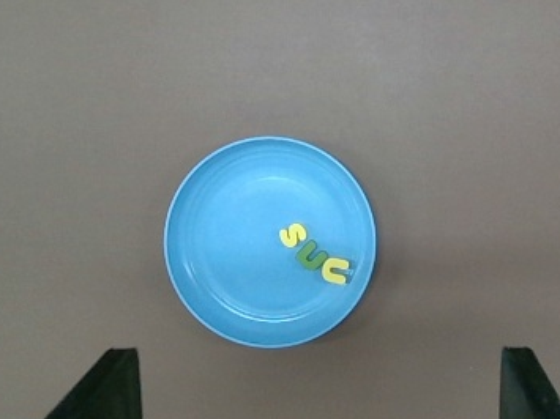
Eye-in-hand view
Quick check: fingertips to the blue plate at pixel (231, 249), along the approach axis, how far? ~41.6 cm
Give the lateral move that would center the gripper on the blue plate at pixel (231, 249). left by 11.5 cm
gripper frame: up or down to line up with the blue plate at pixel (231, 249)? down
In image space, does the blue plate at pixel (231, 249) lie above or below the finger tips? above
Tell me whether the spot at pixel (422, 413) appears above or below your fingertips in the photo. below
